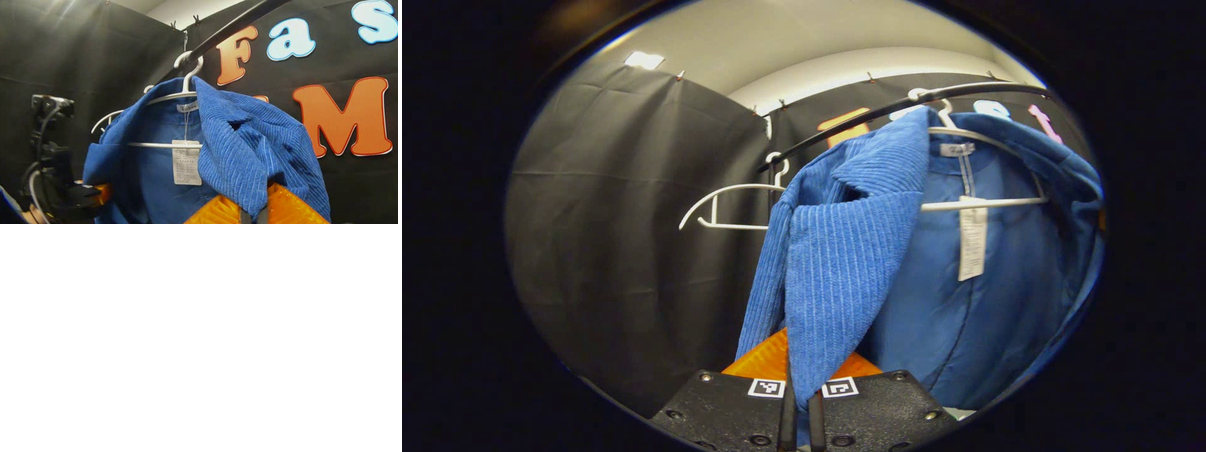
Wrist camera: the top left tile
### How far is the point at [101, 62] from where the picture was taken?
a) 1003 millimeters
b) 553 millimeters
a) 1003 millimeters

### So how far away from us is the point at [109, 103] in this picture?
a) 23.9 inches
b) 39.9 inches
b) 39.9 inches

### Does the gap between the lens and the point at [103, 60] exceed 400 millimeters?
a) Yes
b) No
a) Yes

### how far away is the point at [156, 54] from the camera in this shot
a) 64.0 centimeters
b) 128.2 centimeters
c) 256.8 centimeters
b) 128.2 centimeters

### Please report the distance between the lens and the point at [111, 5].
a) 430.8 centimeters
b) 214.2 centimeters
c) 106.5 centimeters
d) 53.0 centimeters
c) 106.5 centimeters

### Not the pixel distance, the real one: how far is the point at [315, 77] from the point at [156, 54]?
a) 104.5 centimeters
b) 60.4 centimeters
a) 104.5 centimeters

